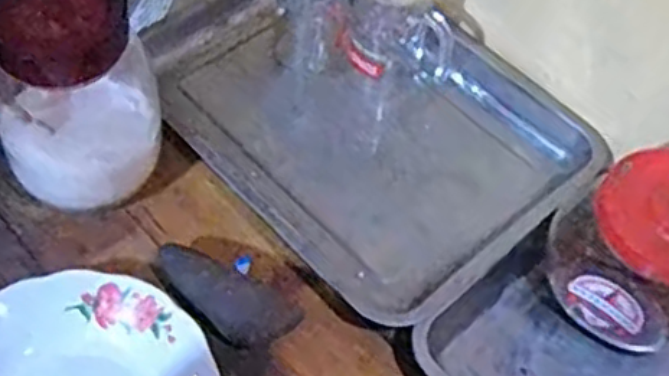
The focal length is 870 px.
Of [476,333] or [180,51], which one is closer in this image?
[476,333]

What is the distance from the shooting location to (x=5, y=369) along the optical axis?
2.095 feet

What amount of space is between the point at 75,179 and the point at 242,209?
149 millimetres

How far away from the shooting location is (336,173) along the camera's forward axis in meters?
0.804

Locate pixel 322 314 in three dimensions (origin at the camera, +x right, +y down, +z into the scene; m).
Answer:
(-0.010, 0.101, 0.700)

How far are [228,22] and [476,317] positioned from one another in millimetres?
380

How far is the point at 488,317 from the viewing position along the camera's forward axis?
71.3 cm

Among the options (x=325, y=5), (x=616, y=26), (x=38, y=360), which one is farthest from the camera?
(x=325, y=5)

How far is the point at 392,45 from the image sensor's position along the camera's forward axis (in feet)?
2.618

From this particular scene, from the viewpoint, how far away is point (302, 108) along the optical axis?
840 mm

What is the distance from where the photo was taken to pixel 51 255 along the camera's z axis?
2.387ft

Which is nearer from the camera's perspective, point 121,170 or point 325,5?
point 121,170

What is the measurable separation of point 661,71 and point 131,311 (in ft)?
1.487

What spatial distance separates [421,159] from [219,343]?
27.1 cm

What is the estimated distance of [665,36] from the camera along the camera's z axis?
0.684m

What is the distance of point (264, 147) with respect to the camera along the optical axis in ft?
2.638

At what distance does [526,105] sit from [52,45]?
44.1 centimetres

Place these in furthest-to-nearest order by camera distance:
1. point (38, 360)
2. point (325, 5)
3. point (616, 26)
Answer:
point (325, 5)
point (616, 26)
point (38, 360)

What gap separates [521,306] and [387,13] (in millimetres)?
277

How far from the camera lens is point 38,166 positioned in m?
0.664

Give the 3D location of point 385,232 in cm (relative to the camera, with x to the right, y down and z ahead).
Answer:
(4.4, 3.9, 76.4)

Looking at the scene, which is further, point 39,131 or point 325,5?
point 325,5

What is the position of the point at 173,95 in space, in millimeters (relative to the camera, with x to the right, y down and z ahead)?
(-148, -85, 790)
